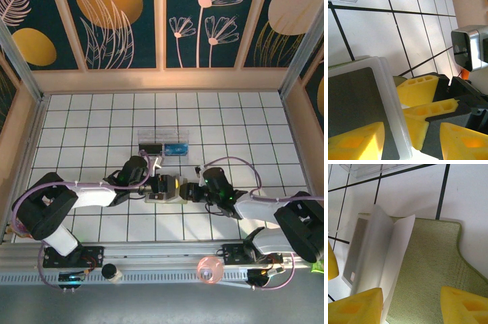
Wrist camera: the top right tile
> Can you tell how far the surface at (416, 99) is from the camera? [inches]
6.9 in.
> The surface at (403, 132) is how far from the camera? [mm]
108 mm.
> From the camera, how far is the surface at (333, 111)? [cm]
10.6 cm.
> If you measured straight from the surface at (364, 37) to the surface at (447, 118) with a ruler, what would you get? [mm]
133 mm.
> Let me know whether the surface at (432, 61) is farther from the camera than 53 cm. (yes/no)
No.
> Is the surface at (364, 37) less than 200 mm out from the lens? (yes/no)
Yes.
